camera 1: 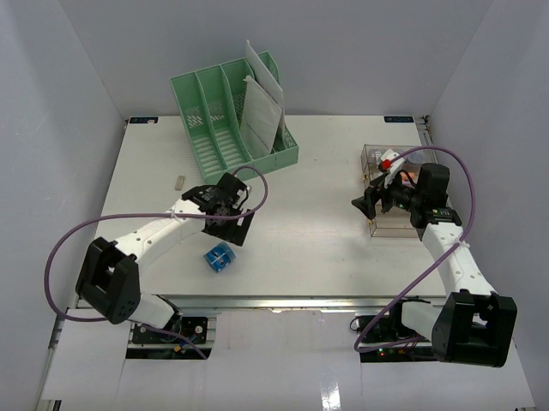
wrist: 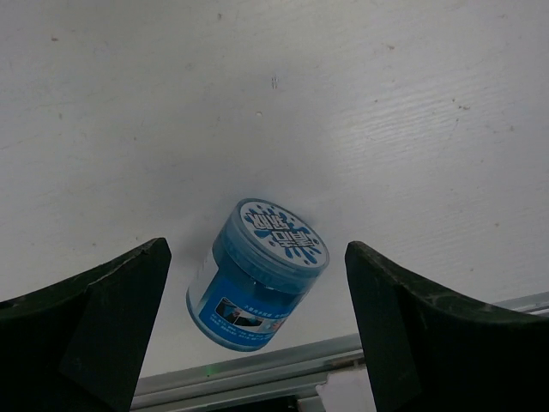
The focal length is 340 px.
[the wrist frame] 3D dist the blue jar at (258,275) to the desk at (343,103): 10.9 cm
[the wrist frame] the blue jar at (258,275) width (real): 5.9 cm
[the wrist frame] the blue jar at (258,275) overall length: 9.1 cm
